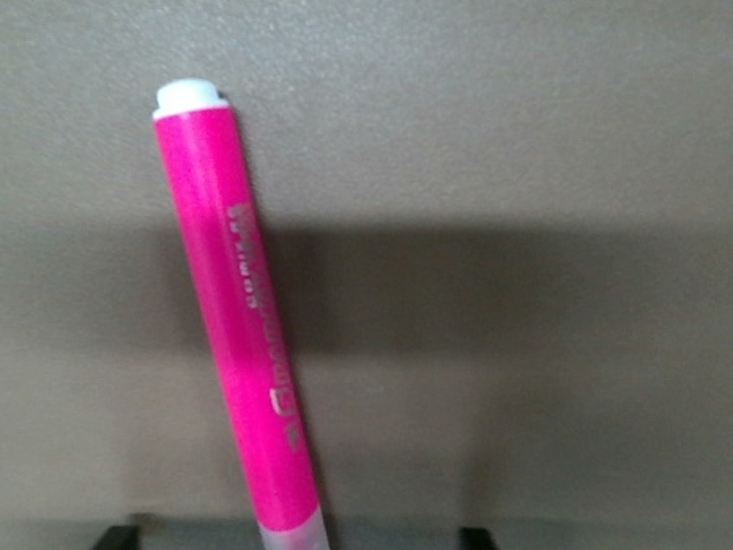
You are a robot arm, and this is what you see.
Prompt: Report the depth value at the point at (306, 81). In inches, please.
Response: 4.9 in.

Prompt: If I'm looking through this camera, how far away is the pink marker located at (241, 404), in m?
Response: 0.129 m.

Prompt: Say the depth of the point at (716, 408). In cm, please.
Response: 14.4 cm.

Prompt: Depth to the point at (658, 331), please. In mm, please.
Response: 140 mm.

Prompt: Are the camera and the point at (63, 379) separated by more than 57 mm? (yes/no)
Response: Yes.

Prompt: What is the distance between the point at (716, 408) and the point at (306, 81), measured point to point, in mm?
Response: 119 mm.

